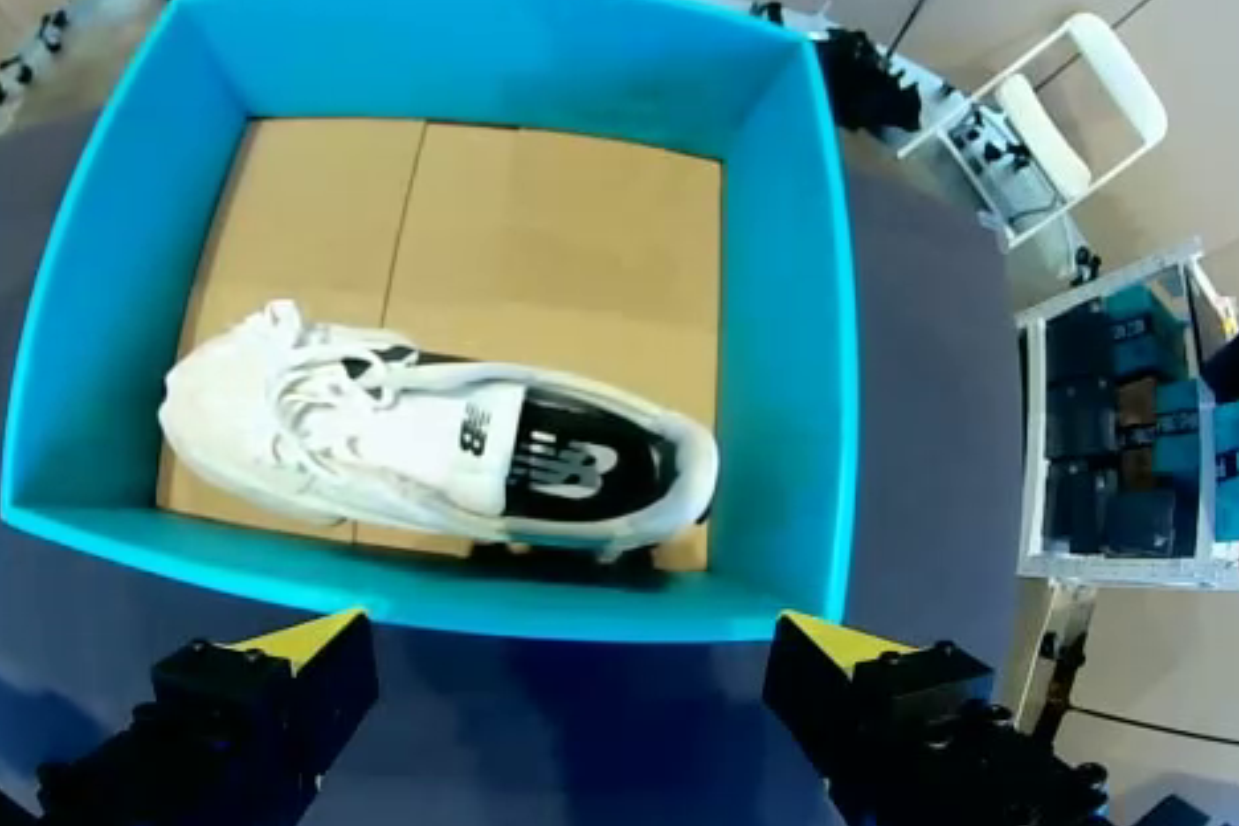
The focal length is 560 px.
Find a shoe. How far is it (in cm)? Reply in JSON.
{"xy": [321, 422], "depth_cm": 22.5}
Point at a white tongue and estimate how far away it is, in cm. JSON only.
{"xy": [440, 440], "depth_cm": 21.7}
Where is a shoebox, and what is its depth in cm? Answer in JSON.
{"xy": [546, 59], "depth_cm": 27.8}
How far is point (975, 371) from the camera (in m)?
0.382
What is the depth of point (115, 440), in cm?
23.9
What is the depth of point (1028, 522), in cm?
113.4
